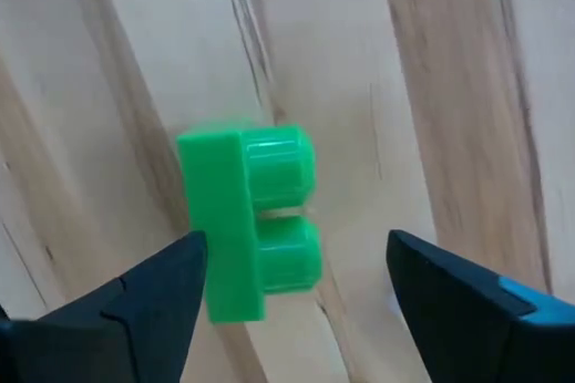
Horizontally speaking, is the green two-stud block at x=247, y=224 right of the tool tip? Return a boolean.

false

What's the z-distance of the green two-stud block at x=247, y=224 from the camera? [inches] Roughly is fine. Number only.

4

